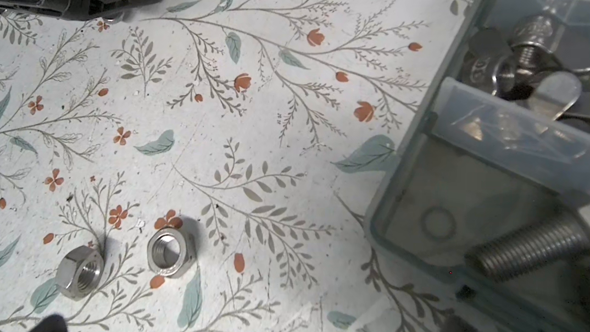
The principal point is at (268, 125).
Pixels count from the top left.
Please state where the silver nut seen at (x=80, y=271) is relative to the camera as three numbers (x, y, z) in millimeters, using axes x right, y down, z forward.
(-94, 75, 202)

